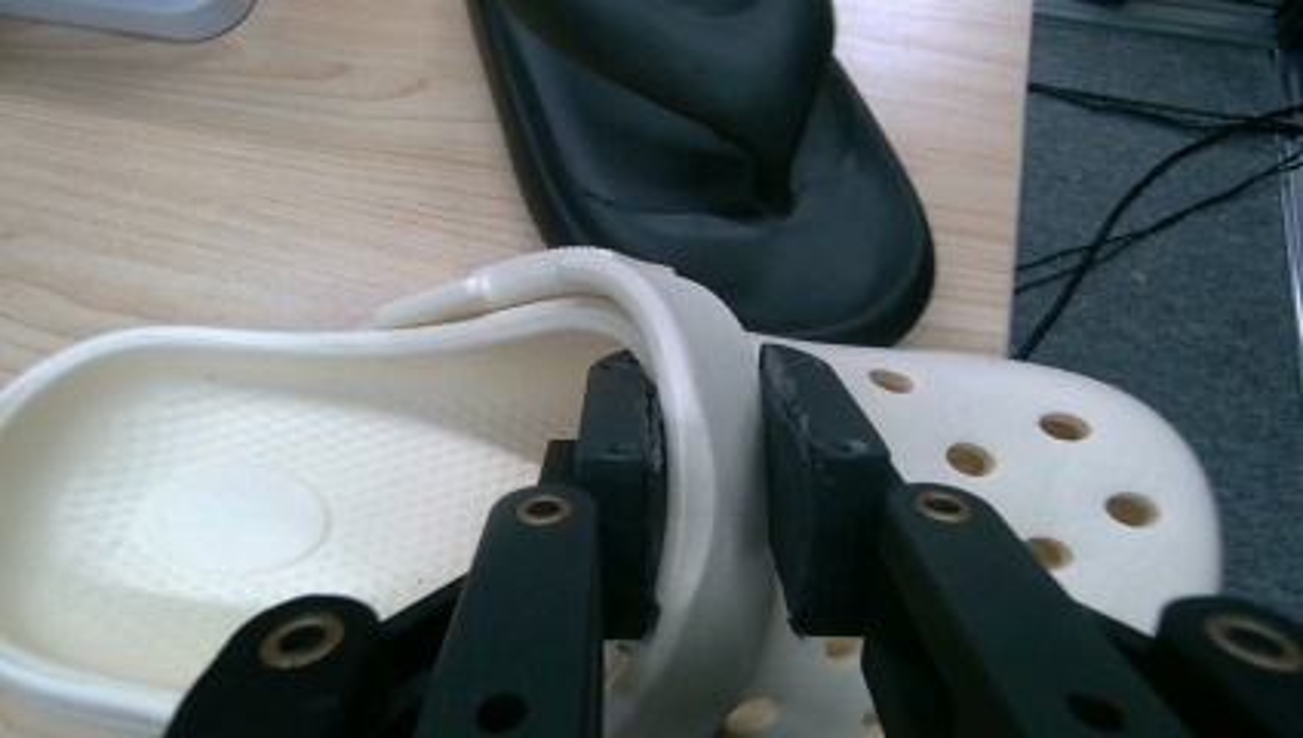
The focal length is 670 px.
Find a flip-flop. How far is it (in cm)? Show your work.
Location: (702, 158)
Edge pixels: (517, 172), (905, 172)
Apparent span = 905 − 517 = 388 px
Actual span ≈ 12.1 cm
Depth = focal length × actual span / apparent span = 670 × 12.1 / 388 = 20.9 cm
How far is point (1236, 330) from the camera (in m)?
0.875
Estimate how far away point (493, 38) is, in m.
0.226
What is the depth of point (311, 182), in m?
0.235
